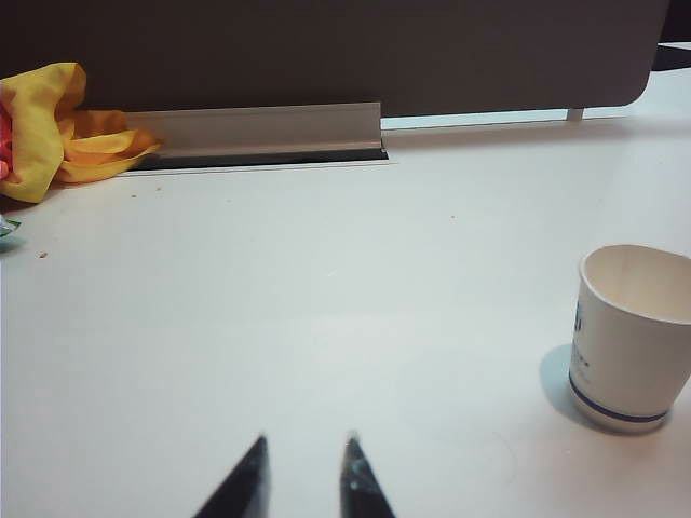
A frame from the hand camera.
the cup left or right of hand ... right
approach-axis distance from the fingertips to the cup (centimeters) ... 12.5
